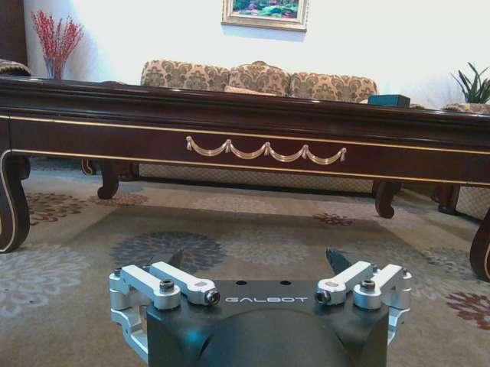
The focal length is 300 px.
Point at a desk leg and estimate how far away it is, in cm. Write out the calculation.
Location: (14, 210)
Endpoints: (14, 156), (14, 248)
Span in the image = 248 - 156 = 92 px
Actual span ≈ 28.5 cm
Depth = focal length · actual span / span in the image = 300 · 28.5 / 92 = 92.9 cm
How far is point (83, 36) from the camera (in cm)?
276.5
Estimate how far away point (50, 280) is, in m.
0.770
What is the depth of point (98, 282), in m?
0.779
